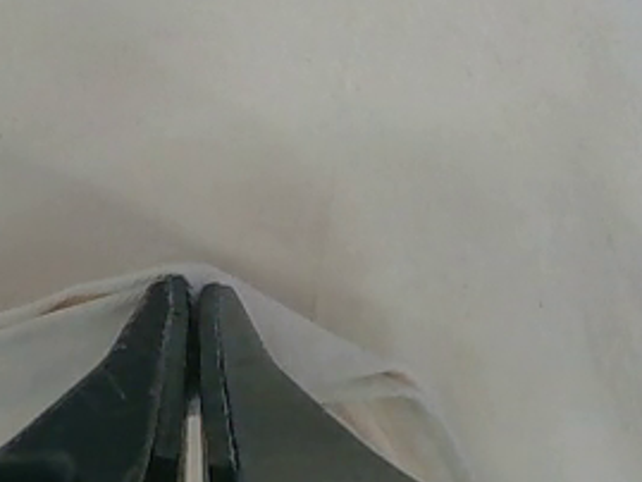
Question: In this image, is the point at x=254, y=3 over 100 millimetres away from the camera?
Answer: yep

Question: the depth at the point at x=99, y=223 in mm? Digits only.
Answer: 232

Question: What's the depth to the point at x=390, y=246 in mm? Digits only.
Answer: 250

